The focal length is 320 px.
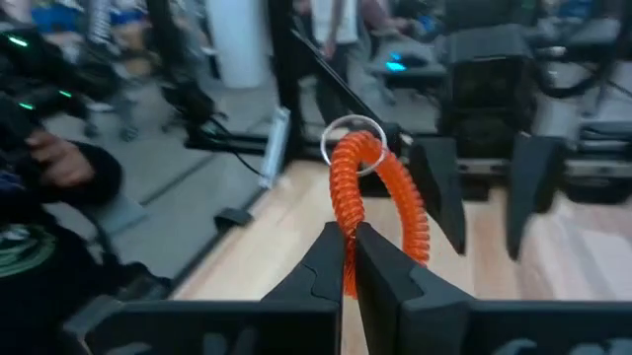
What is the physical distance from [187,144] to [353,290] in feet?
2.283

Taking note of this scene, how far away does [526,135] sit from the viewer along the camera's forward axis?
20.6 centimetres

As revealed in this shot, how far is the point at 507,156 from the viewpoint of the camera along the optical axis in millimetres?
208

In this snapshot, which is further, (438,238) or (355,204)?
(438,238)

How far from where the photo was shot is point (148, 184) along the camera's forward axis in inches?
87.74

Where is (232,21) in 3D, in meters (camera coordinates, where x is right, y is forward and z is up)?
(-0.950, 3.608, 1.793)

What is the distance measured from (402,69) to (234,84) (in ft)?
11.279

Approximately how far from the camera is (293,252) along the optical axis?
1.341ft

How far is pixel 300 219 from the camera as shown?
0.470 metres

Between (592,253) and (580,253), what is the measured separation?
0.013 meters

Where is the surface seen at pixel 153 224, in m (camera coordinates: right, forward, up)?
(-0.845, 1.657, -0.231)

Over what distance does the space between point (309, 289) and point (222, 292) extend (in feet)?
1.098

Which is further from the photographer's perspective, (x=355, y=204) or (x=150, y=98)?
(x=150, y=98)

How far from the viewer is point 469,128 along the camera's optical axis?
8.57 inches

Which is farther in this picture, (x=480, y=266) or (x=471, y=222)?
(x=471, y=222)

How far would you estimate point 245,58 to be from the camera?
151.41 inches

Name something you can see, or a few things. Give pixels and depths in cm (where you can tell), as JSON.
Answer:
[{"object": "metal ring", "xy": [354, 132]}, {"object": "coil", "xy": [348, 219], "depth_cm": 10.3}]

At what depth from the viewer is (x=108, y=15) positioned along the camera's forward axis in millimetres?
465
